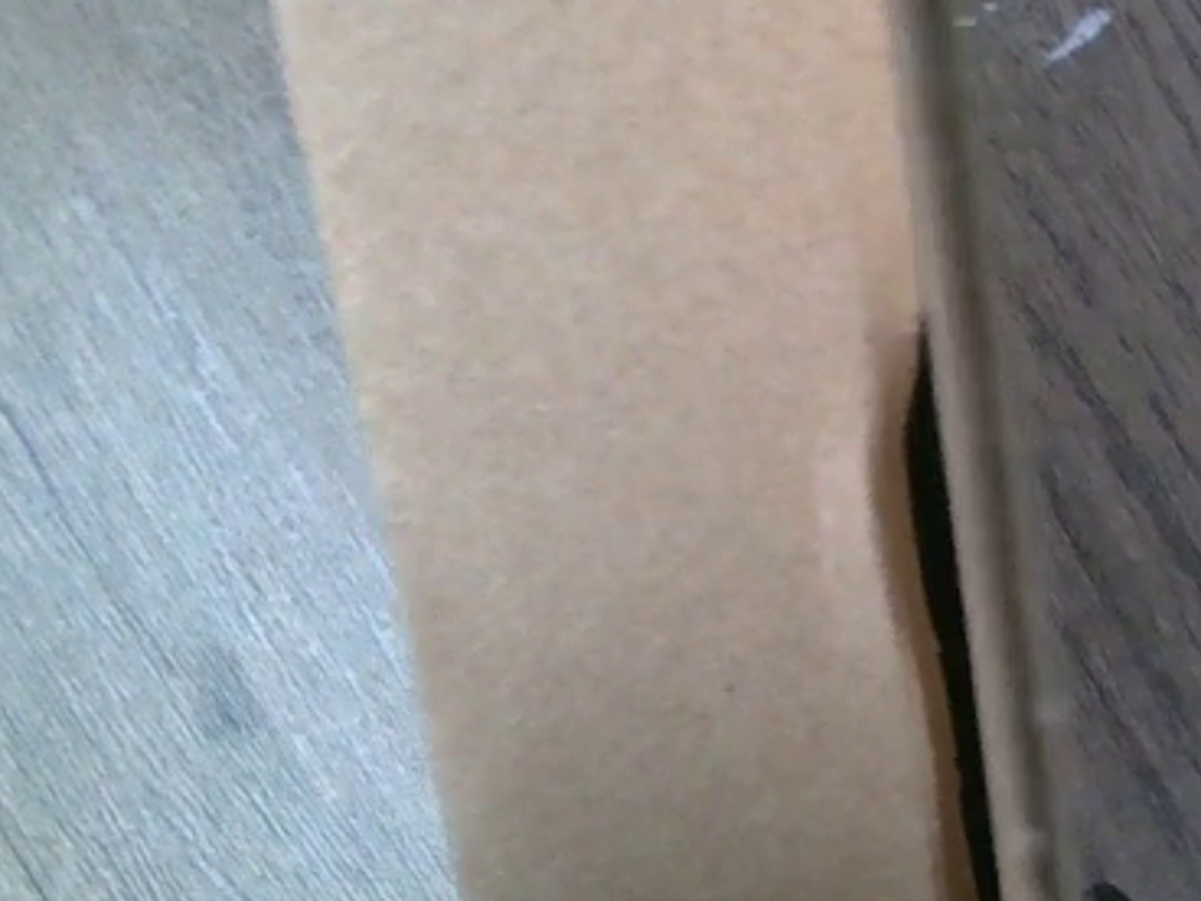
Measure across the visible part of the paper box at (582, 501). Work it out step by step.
Actual size ≈ 2.9 cm
Edges: (387, 528), (905, 457)
Size in the image = √((905 − 387)² + (528 − 457)²) = 523 px
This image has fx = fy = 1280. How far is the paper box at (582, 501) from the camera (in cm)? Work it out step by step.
Depth = focal length × actual size ÷ size in the image = 1280 × 2.9 ÷ 523 = 7.1 cm
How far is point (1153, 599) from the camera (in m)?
0.205
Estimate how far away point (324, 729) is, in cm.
21.1
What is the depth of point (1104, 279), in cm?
19.9
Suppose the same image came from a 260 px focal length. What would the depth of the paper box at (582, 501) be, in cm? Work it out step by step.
Depth = focal length × actual size ÷ size in the image = 260 × 2.9 ÷ 523 = 1.4 cm
